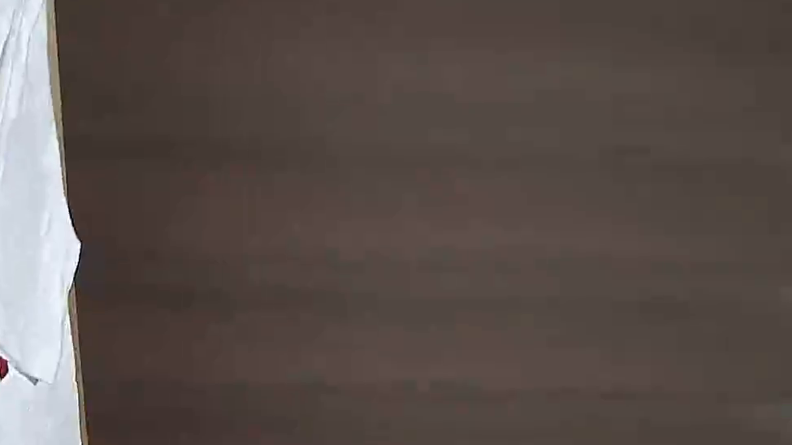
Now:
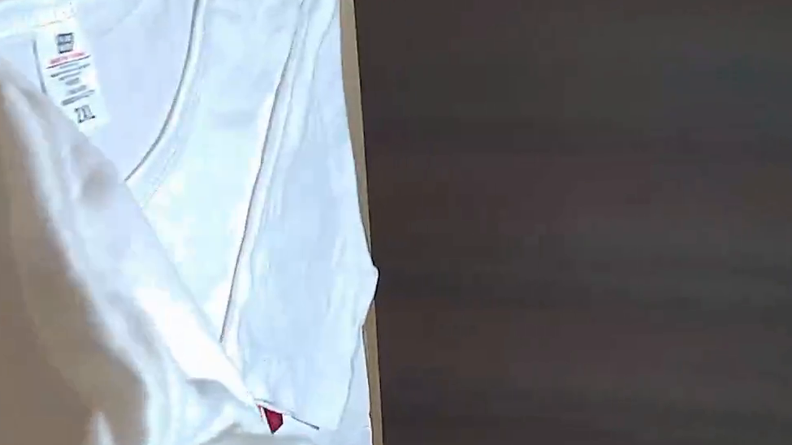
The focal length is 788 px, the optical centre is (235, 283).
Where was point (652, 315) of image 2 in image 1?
[300, 304]
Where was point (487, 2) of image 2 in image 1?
[152, 27]
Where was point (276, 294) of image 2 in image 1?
[2, 248]
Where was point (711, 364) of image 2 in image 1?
[350, 343]
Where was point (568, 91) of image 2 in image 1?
[222, 109]
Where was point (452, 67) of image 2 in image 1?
[120, 85]
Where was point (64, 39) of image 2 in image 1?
out of view
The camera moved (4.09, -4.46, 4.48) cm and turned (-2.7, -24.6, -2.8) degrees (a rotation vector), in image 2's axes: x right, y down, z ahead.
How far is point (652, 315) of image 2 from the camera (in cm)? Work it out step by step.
Match in image 1: (300, 304)
Lens distortion: too large to triangulate
Depth ≈ 96.7 cm
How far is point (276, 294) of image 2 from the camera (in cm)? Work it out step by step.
Match in image 1: (2, 248)
Lens distortion: small
With the camera's turn undone = (2, 248) rotated by (2.7, 24.6, 2.8) degrees = (350, 209)
Parallax in y = 209 − 294 = -85 px
Pixels from centre = 209 − 283 = -74 px
Depth = (focal length × move down − pixels from centre × move ahead) / parallax = (788 × (-4.46) − (-74) × 4.48) / (-85) = (-3514.48 − (-331.52)) / (-85) = -3182.96 / (-85) = 37.4 cm
